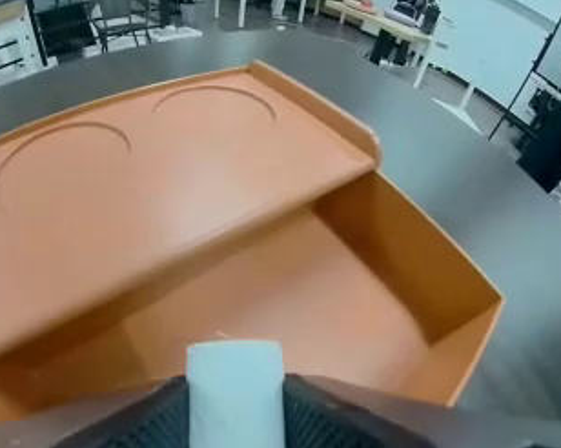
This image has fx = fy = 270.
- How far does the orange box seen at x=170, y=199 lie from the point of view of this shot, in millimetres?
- About 132mm.
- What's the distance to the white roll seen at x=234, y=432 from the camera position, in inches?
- Its depth is about 3.6in.
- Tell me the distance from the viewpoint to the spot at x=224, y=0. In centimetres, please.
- Roughly 425.5cm.
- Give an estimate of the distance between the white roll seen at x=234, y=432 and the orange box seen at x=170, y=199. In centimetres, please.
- Best guess: 11.2cm.
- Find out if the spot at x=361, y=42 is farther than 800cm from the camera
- no
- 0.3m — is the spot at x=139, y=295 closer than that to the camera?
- yes
